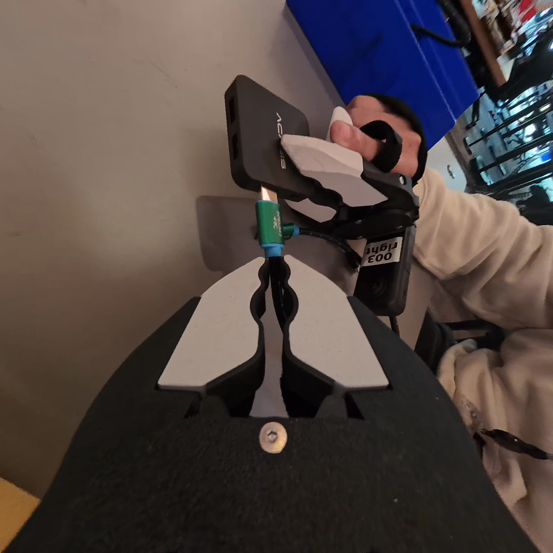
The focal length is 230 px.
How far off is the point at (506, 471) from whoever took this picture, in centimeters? 29.0 centimeters.
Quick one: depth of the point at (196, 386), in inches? 2.5 inches.
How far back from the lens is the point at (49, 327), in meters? 0.127 meters.
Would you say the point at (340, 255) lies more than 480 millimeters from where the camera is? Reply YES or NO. NO.
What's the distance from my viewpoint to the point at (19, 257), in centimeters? 12.7 centimeters.
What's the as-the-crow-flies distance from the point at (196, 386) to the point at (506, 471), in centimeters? 43.8 centimeters.
